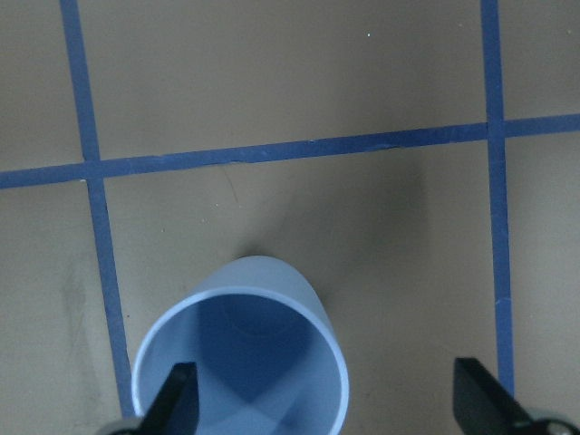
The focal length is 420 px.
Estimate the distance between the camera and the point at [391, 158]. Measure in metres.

0.241

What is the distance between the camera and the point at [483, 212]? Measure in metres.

0.245

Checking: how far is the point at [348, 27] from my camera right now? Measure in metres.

0.232

